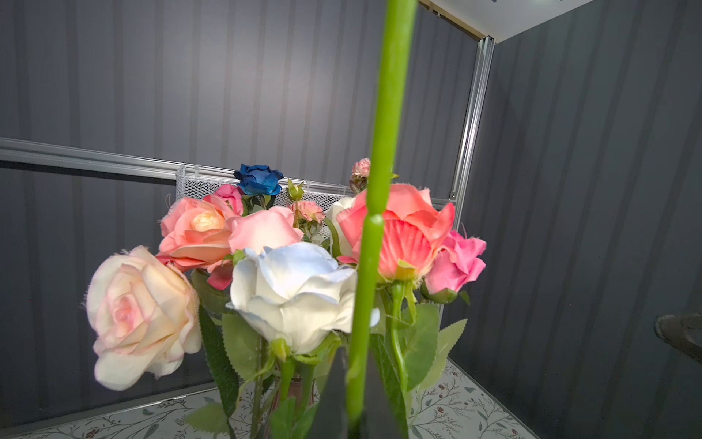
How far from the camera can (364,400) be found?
2.65 inches

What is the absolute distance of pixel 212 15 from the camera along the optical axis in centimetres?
47.0

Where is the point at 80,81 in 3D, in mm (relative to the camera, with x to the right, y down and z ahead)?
(-452, -217, 411)

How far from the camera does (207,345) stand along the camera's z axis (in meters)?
0.15

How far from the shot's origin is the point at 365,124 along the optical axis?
0.65 meters

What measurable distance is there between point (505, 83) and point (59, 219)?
3.527 ft

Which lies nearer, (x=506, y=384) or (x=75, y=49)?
(x=75, y=49)

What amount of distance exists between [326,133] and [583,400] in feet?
2.67

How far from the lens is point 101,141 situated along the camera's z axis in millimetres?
436

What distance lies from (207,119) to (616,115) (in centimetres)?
84.5

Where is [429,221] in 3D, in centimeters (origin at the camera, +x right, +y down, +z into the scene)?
(4.4, 0.1, 14.0)

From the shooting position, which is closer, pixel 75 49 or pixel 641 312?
pixel 75 49

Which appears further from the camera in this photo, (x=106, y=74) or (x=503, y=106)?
(x=503, y=106)

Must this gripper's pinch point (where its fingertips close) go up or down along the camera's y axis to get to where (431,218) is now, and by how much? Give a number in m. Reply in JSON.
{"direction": "up", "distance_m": 0.051}

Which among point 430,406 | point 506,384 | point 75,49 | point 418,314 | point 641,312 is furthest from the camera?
point 506,384

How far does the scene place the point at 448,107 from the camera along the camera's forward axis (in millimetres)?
768

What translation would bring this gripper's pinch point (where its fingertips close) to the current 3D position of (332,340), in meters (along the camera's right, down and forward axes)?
(-0.010, 0.014, 0.049)

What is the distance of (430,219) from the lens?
0.14 metres

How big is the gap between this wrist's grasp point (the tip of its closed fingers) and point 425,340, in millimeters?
65

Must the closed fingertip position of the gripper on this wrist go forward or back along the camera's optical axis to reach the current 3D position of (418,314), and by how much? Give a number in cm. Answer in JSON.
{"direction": "forward", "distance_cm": 5.1}

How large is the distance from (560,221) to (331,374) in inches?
28.49

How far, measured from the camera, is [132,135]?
1.487 feet

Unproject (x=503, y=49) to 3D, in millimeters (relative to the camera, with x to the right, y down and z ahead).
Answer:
(453, -473, 731)

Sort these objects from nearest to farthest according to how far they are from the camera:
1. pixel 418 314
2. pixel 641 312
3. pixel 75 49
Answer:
pixel 418 314 < pixel 75 49 < pixel 641 312

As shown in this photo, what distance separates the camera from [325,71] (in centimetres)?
58.2

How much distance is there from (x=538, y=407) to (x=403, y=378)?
2.437ft

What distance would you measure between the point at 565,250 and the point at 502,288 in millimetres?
187
